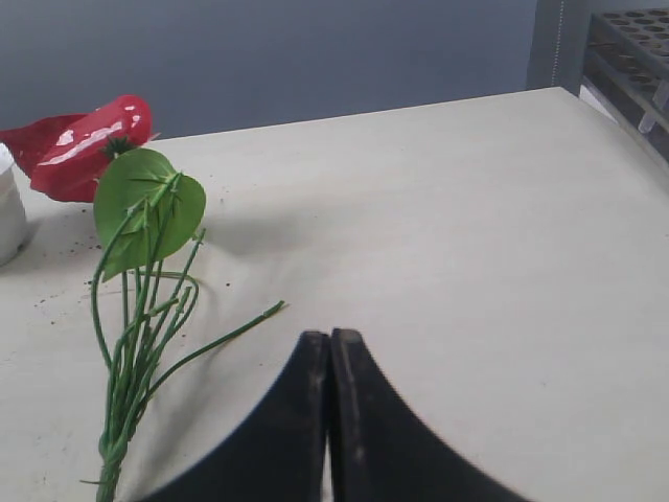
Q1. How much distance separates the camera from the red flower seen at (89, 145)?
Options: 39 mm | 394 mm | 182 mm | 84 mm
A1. 394 mm

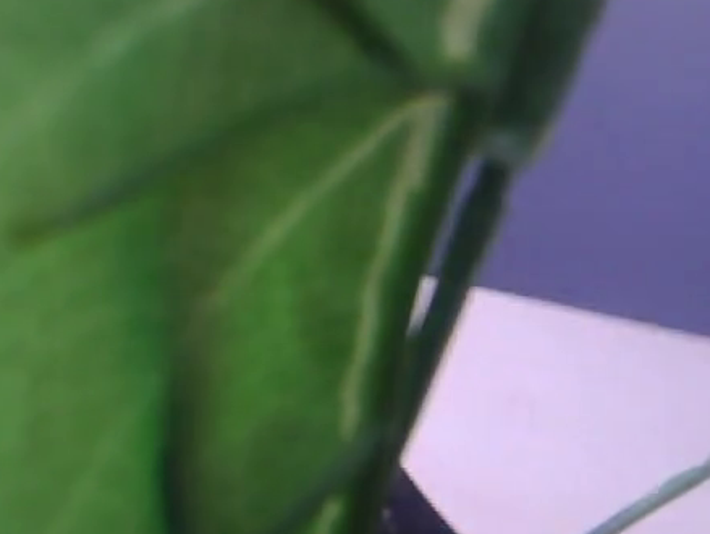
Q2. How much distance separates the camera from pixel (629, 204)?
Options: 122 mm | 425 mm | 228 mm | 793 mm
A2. 793 mm

